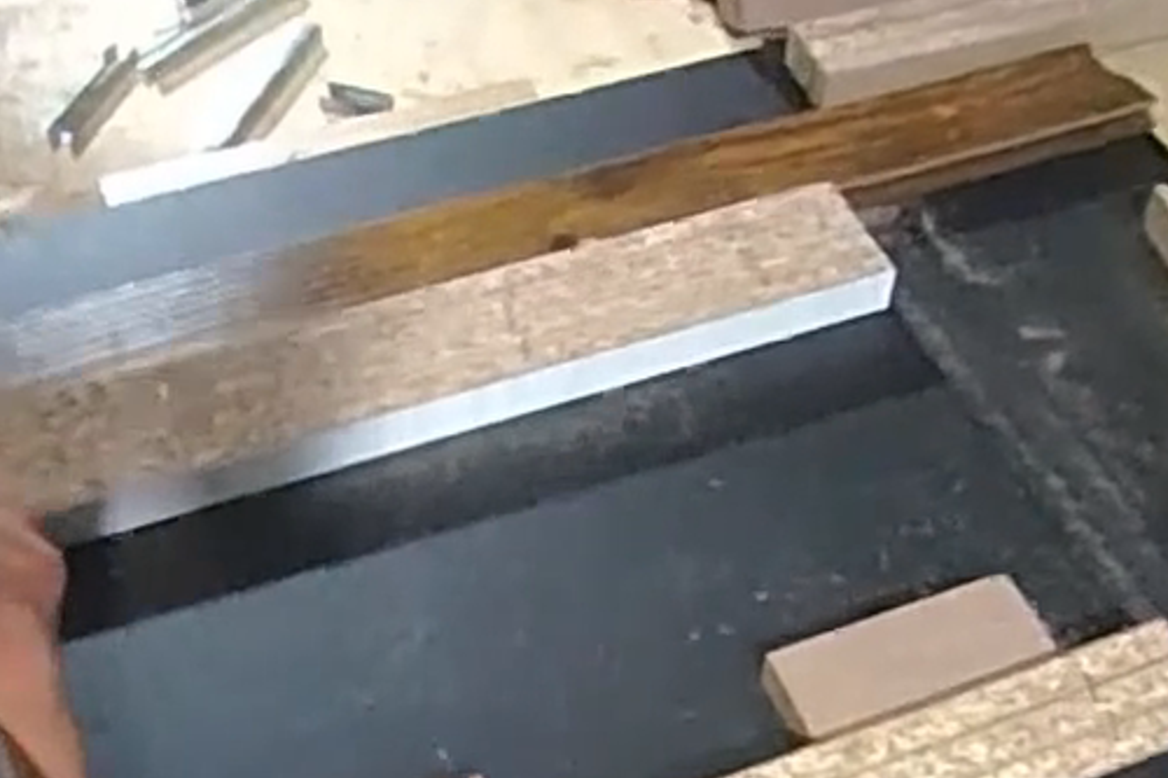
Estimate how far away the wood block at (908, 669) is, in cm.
47.1
